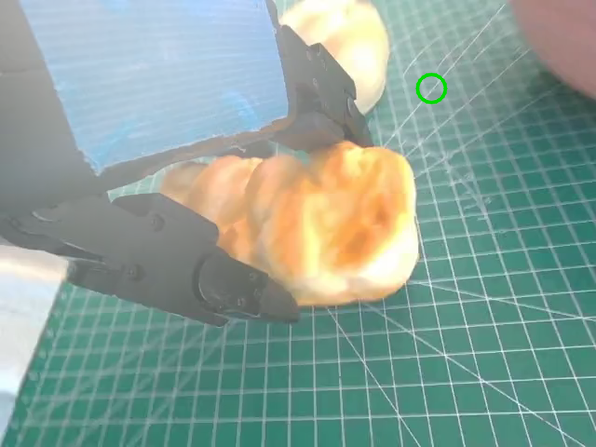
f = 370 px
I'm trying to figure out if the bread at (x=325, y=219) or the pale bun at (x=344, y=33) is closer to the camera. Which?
bread
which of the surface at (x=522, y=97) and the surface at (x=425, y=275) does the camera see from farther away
surface at (x=522, y=97)
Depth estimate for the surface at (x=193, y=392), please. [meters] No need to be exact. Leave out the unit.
0.15
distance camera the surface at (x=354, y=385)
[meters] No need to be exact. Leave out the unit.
0.13
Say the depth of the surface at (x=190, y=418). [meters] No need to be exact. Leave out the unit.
0.14
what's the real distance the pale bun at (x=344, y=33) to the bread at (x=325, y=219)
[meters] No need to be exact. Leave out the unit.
0.12
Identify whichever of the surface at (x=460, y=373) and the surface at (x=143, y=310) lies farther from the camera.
surface at (x=143, y=310)
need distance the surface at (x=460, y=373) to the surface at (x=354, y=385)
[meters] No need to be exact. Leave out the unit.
0.04
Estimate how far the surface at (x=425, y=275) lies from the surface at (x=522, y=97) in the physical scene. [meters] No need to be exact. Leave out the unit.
0.12
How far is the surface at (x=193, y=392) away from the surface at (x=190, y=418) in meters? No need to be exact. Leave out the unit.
0.01
